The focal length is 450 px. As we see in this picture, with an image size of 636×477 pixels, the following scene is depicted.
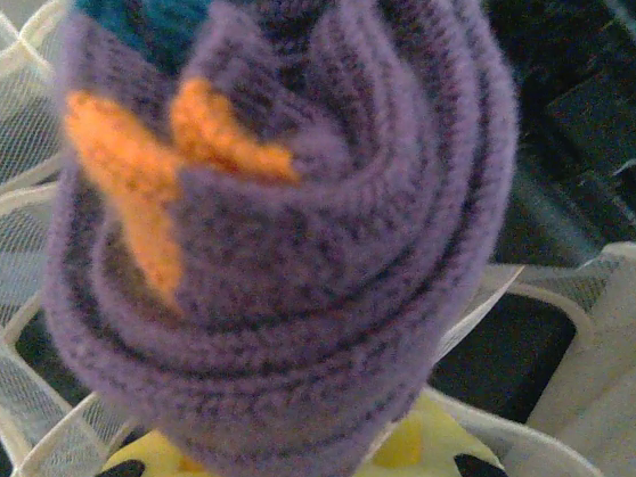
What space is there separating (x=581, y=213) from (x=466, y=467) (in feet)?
0.219

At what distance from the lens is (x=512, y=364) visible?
204 mm

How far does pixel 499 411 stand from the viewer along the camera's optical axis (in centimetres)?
19.4

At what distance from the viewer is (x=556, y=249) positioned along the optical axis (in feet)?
0.341

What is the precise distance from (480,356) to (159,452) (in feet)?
0.568

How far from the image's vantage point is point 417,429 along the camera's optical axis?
0.229ft

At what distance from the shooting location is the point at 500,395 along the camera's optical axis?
19.8 centimetres

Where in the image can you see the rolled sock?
(277, 248)

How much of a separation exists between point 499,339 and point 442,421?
15.3cm

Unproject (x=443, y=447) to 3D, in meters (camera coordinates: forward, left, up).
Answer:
(0.064, -0.018, -0.030)

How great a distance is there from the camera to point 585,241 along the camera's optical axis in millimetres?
101

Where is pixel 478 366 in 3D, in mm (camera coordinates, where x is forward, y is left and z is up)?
(204, -72, -58)

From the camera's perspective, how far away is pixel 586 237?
0.101m

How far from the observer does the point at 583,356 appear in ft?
0.662

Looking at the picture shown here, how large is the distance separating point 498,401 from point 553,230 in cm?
12.2
